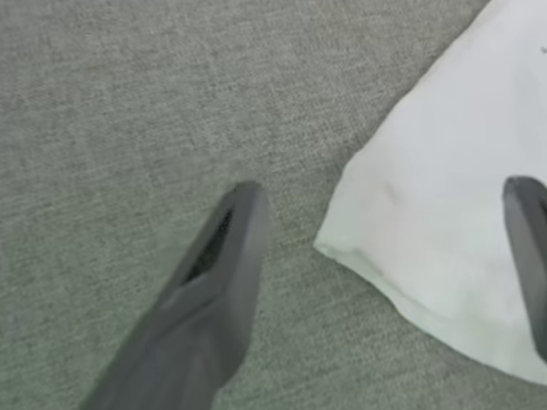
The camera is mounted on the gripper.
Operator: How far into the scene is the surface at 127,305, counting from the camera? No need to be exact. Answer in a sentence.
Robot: The picture puts the surface at 127,305 at a depth of 17 centimetres.
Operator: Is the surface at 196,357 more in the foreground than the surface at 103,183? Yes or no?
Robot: yes
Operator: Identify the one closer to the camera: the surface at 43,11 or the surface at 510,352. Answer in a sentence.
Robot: Looking at the surface at 43,11 and the surface at 510,352, the camera sits closer to the surface at 510,352.
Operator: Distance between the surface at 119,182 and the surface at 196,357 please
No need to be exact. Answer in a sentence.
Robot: The actual distance between the surface at 119,182 and the surface at 196,357 is close to 11 centimetres.
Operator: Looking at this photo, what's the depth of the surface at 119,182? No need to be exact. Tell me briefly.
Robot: The depth of the surface at 119,182 is 18 centimetres.
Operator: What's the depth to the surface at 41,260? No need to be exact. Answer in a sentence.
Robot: From the lens, the surface at 41,260 is about 17 centimetres away.
